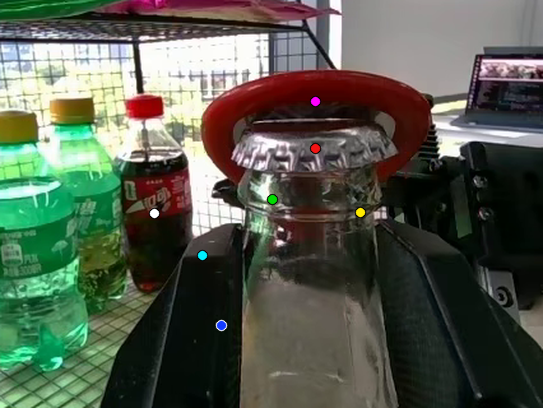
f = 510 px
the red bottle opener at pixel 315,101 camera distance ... 0.091 meters
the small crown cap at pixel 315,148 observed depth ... 0.084 meters
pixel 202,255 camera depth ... 0.091 meters
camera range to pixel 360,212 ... 0.093 meters
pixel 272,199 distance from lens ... 0.092 meters
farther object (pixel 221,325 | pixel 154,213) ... Pixel 154,213
